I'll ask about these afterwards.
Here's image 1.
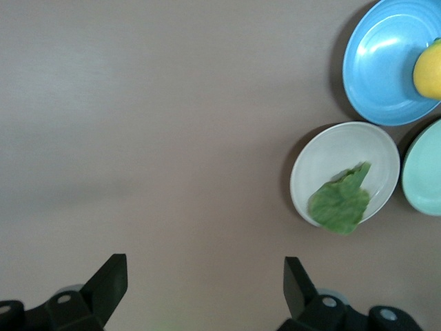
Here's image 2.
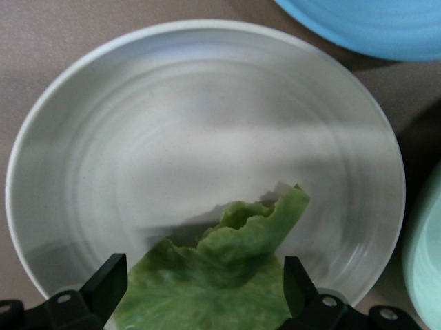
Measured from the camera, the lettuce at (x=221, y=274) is 0.151 m away.
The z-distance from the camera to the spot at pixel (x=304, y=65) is 0.118 m.
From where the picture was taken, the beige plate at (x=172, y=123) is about 0.132 m away.
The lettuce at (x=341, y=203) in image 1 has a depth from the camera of 0.491 m.
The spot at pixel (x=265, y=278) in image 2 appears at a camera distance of 0.159 m.
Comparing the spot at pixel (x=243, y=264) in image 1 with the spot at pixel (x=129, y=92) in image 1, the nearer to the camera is the spot at pixel (x=129, y=92) in image 1.
